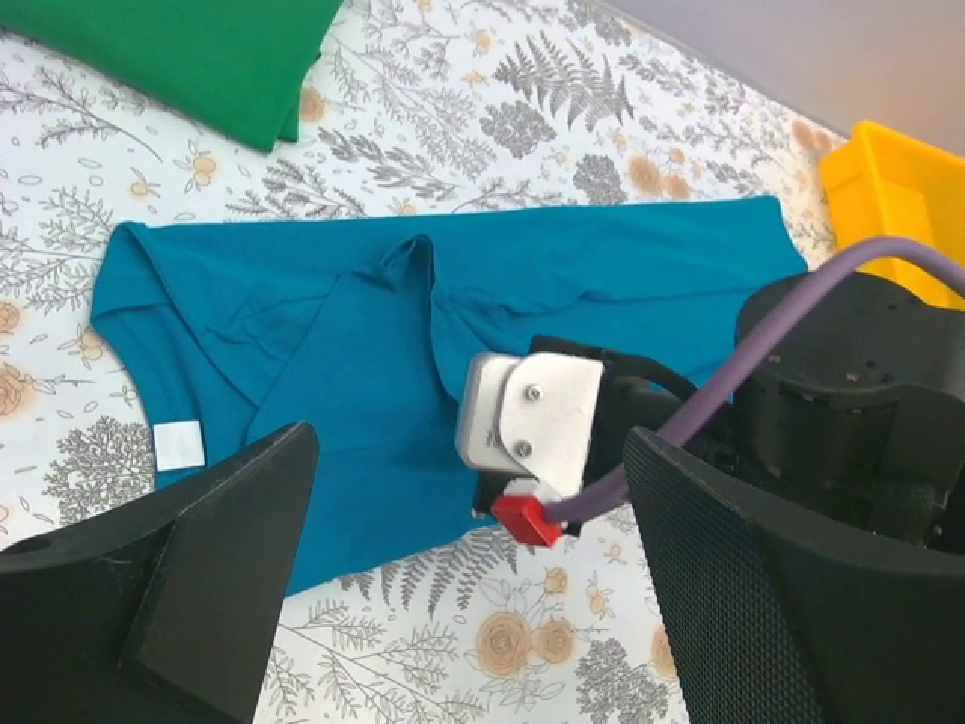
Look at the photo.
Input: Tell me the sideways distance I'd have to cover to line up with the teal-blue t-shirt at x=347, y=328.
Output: Left: 8.0 centimeters
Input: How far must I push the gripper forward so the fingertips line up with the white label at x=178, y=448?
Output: 9.0 centimeters
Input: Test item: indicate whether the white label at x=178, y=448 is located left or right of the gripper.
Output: Left
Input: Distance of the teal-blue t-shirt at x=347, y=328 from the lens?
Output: 38.5 centimeters
